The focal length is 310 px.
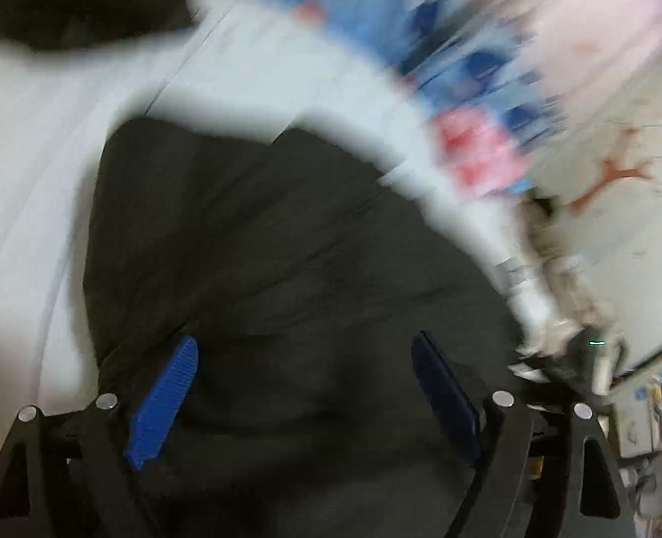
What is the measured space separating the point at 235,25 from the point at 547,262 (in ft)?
3.438

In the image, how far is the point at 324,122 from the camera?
0.448 meters

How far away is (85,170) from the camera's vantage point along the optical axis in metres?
0.167

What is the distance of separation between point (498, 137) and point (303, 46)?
0.732m

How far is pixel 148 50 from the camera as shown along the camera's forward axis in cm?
27.3

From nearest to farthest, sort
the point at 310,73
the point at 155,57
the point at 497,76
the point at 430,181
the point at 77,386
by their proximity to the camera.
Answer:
1. the point at 77,386
2. the point at 155,57
3. the point at 310,73
4. the point at 430,181
5. the point at 497,76

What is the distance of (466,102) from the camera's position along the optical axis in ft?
2.776

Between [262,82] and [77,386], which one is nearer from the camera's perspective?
[77,386]

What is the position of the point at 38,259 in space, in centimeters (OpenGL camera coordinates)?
(-16.7, 0.3, -11.9)

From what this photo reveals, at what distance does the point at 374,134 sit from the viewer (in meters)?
0.541

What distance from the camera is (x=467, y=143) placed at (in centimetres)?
72.6

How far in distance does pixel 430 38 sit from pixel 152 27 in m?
0.887

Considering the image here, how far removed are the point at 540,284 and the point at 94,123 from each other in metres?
1.069

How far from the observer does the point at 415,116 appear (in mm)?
755

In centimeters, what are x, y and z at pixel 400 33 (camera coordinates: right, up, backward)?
(23.4, 71.3, -73.4)

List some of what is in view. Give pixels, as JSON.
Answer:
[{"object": "black jacket", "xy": [283, 251]}]

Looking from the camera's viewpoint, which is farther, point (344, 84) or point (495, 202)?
point (495, 202)

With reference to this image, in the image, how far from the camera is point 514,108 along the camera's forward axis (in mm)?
1000
